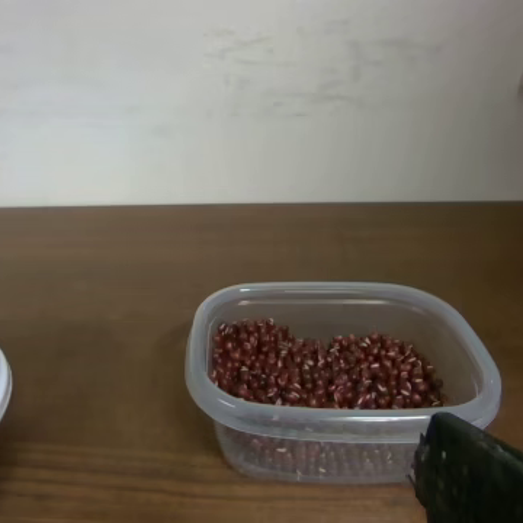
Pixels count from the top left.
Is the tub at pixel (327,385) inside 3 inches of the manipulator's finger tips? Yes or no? No
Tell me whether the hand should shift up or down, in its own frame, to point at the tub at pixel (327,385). Down
